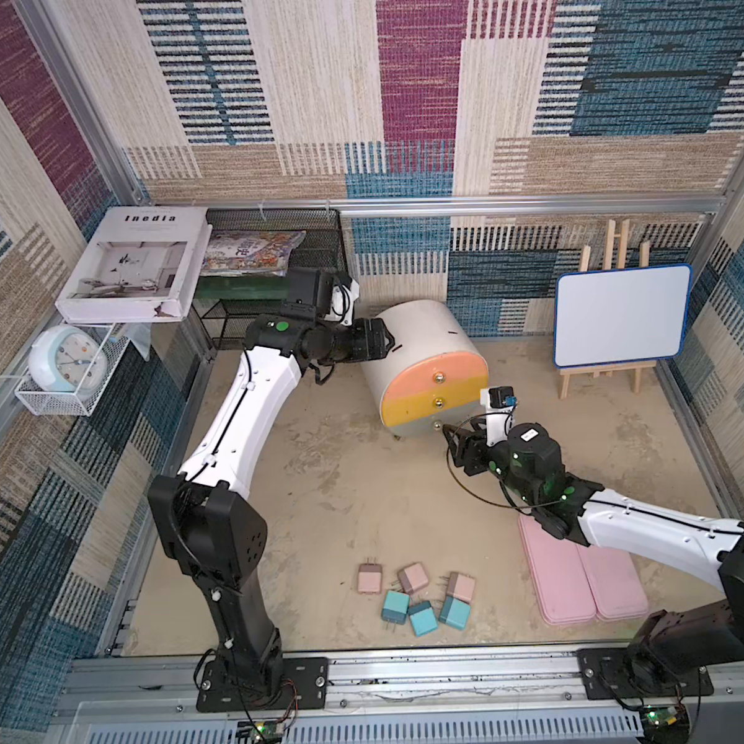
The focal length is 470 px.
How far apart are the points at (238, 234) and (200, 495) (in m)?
0.64
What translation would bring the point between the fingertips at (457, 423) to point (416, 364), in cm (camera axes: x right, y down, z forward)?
-7.3, -10.6, 1.7
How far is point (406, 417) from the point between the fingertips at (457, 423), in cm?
13.9
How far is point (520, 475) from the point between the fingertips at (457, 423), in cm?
20.0
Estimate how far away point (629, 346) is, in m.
1.07
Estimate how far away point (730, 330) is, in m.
0.99
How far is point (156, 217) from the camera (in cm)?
84.7
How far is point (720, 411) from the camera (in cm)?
102.8
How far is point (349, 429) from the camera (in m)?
1.06
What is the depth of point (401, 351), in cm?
88.5
